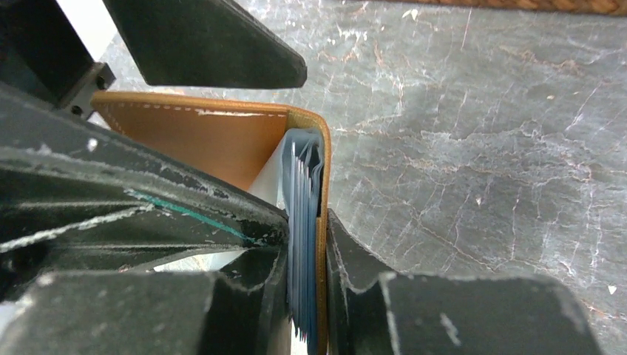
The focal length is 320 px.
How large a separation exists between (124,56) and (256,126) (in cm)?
52.0

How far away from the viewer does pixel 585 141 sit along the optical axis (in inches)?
6.96

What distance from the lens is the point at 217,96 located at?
1.152 feet

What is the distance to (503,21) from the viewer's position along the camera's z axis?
0.217 meters

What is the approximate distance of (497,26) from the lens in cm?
21.9

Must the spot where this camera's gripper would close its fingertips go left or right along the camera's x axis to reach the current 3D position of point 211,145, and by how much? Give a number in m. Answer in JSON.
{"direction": "left", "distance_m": 0.031}

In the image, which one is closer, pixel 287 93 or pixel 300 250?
pixel 300 250

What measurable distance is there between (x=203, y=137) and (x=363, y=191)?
154 millimetres

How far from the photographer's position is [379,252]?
0.713 ft

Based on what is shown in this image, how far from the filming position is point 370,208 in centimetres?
22.9

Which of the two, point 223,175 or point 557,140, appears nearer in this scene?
point 223,175

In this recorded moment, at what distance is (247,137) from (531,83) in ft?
0.624

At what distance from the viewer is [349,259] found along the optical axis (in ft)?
0.286

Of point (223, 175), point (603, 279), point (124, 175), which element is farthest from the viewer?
point (603, 279)

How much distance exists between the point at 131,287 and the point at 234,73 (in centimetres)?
12.6

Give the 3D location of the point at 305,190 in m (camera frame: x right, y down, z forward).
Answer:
(-0.002, 0.004, 0.101)

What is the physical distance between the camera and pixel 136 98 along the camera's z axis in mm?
92

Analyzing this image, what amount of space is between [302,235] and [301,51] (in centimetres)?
25.2

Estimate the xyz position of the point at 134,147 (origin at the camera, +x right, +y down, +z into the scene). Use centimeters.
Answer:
(-4.0, -0.7, 7.1)

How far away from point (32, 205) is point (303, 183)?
0.068 meters

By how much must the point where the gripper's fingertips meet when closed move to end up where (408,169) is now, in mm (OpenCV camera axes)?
(69, -23, 73)

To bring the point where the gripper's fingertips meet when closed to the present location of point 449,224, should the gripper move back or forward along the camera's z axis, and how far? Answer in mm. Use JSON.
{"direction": "forward", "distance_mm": 50}

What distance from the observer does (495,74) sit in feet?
0.692

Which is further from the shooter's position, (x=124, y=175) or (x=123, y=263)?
(x=123, y=263)

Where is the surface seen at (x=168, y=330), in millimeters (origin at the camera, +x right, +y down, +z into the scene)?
(-14, 15, 31)

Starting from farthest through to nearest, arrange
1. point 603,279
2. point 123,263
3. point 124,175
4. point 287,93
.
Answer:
point 287,93
point 603,279
point 123,263
point 124,175

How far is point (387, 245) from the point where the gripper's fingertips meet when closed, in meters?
0.089
